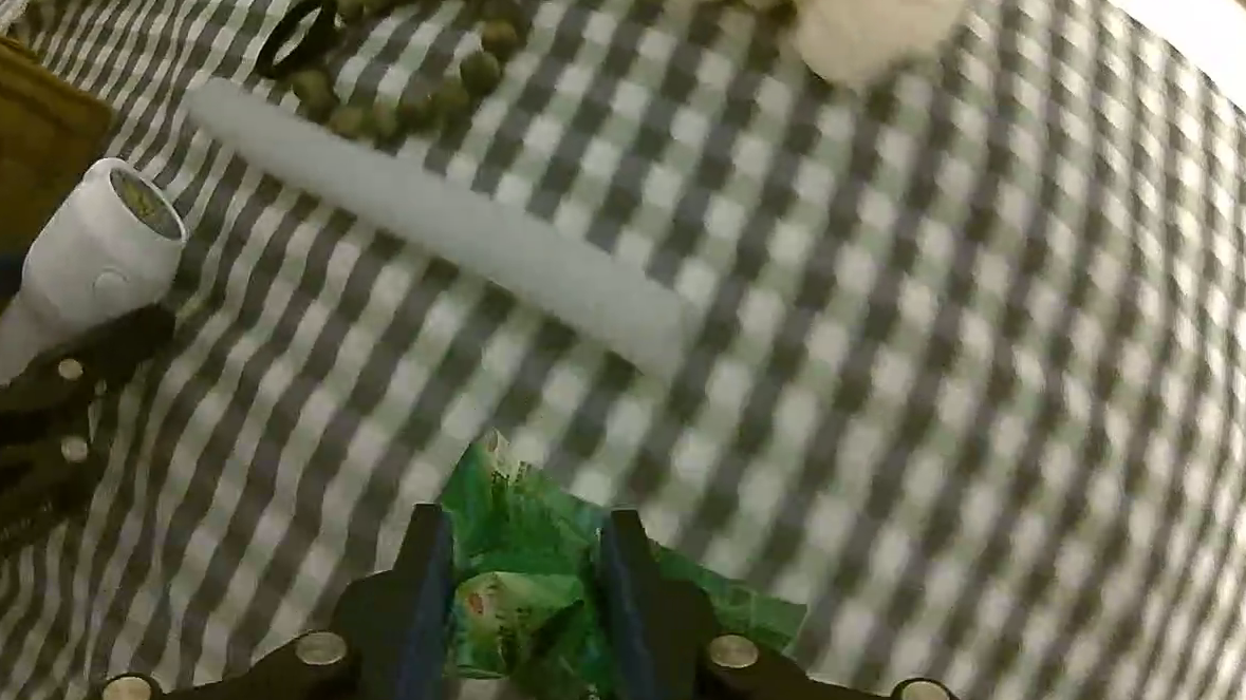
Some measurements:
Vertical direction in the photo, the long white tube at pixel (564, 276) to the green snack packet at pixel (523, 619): down.
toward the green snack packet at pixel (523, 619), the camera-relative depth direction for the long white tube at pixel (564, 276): closer
